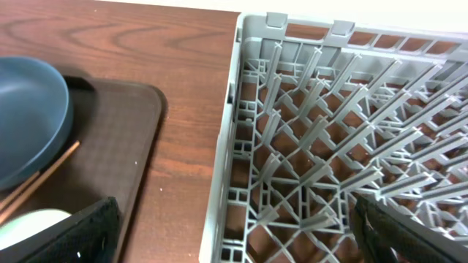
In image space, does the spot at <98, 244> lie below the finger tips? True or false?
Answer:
True.
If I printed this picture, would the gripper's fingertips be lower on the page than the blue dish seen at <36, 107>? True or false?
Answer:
True.
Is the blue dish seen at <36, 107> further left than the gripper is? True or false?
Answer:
True.
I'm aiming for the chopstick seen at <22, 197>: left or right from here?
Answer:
Left.
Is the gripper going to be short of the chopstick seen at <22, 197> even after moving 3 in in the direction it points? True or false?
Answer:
True.
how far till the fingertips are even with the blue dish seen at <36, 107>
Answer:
263 mm.
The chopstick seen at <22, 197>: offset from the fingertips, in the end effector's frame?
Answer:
262 mm to the left, 127 mm down, 158 mm forward.
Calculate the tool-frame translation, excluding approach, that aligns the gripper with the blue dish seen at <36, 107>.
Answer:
296 mm to the left, 44 mm down.
